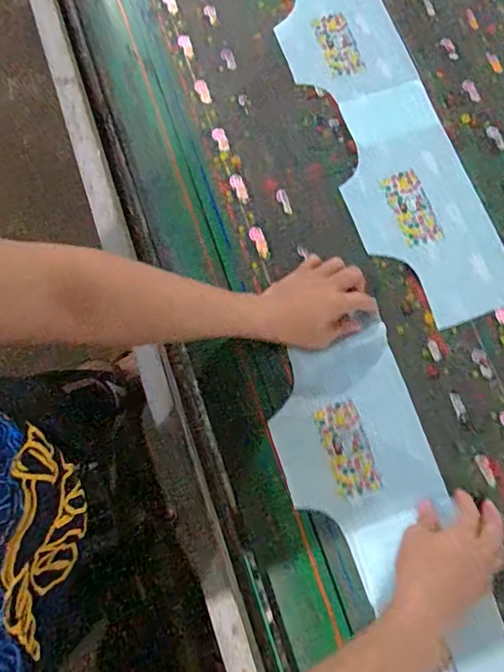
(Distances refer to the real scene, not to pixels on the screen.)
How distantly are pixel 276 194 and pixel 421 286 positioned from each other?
21.6 cm

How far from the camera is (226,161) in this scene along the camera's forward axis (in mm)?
629

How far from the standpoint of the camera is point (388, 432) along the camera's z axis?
23.44 inches

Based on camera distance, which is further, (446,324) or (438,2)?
(438,2)

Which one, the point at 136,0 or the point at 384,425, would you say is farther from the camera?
the point at 136,0

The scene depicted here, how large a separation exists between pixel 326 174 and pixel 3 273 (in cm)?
42.5

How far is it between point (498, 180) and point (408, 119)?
0.143m

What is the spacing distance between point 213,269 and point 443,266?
0.289 m

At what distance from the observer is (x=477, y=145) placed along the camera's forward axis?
0.662m

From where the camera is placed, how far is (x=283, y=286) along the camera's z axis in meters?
0.584

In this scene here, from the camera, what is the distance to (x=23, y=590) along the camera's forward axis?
406mm

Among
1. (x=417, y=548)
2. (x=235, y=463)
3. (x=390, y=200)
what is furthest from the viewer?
(x=390, y=200)

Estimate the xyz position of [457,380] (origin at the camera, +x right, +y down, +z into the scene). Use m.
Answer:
(0.243, 0.051, 0.608)

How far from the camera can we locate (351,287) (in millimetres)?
575

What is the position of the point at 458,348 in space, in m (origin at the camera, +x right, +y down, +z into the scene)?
(0.248, 0.013, 0.612)

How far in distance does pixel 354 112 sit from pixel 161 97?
26.6cm

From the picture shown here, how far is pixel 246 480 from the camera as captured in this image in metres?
0.582

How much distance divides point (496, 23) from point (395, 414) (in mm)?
586

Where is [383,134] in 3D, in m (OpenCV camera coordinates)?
(0.176, -0.272, 0.652)

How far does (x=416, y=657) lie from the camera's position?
44.3 cm

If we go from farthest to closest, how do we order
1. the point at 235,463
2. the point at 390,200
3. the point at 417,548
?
1. the point at 390,200
2. the point at 235,463
3. the point at 417,548

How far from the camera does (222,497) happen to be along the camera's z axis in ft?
1.903

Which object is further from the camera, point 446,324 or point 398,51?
point 398,51
